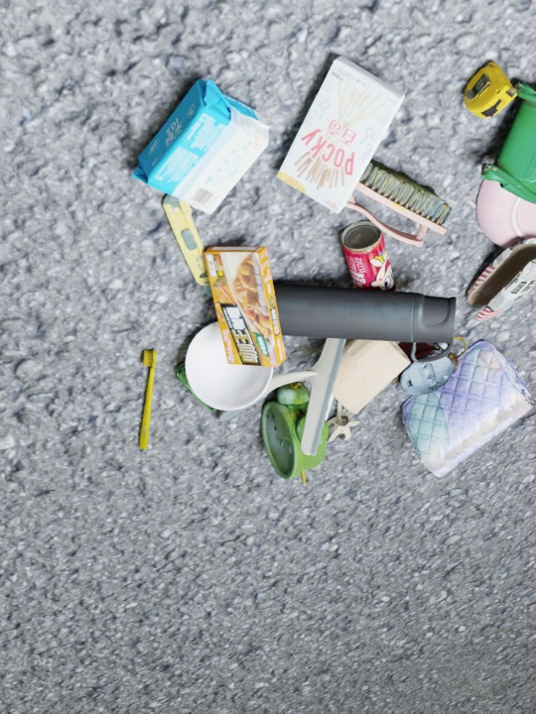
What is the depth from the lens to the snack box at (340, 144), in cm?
102.2
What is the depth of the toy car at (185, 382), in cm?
125.7
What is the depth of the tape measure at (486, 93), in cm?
104.2
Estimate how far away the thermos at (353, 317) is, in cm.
116.3
